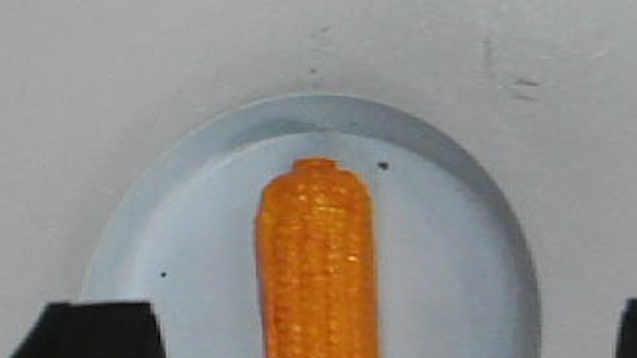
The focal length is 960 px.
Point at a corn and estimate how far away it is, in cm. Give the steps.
Pixel: (315, 223)
Edges: (267, 353), (378, 346)
Size in pixels = √((378 - 267)² + (353 - 346)²) = 111 px
Actual size ≈ 4.0 cm
Depth = focal length × actual size / size in pixels = 960 × 4.0 / 111 = 34.6 cm
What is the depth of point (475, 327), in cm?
37.5
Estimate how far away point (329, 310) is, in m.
0.345
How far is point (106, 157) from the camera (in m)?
0.416
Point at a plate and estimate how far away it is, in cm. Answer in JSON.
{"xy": [458, 288], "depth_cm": 38.0}
